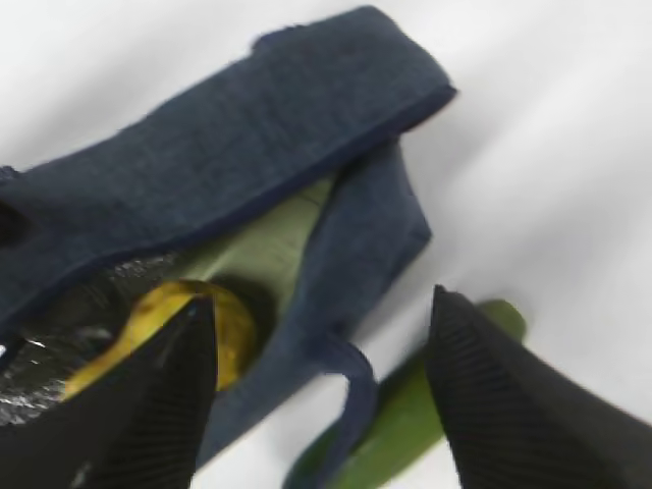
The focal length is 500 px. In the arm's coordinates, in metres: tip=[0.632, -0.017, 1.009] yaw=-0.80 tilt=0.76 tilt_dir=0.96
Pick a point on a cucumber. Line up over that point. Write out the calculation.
Cucumber: at (408, 418)
Going straight down, the gripper lands at: (377, 368)
Offset right in the picture: about 0.017 m
Offset up in the picture: about -0.028 m
Picture right, in the arm's axes = (cos(yaw), sin(yaw)) = (cos(-0.80), sin(-0.80)) = (0.697, -0.717)
Picture up, in the arm's axes = (-sin(yaw), cos(yaw)) = (0.717, 0.697)
Move = offset right * picture right + offset up * picture up = 0.017 * (0.697, -0.717) + (-0.028) * (0.717, 0.697) = (-0.008, -0.032) m
Target = tip + move = (0.632, -0.017) + (-0.008, -0.032) = (0.624, -0.049) m
Distance to move = sqrt((-0.008)^2 + (-0.032)^2) = 0.033 m
Lined up to begin with (within 0.02 m)? 0.033 >= 0.02, so no
